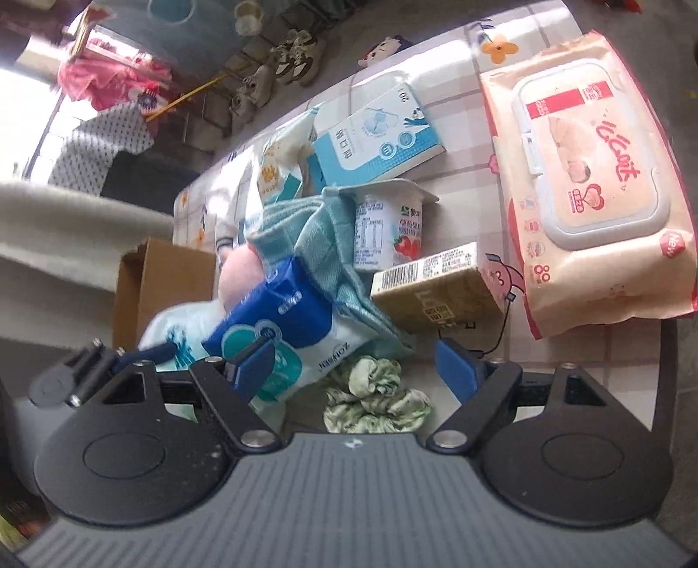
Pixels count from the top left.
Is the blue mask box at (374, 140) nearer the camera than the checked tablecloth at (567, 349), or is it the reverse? the checked tablecloth
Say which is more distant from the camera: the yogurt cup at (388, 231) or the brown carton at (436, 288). the yogurt cup
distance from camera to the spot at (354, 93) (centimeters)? 33.6 centimeters
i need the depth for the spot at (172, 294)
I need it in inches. 16.6 inches
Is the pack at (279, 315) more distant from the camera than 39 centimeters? no
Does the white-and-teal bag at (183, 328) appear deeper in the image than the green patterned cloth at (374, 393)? yes
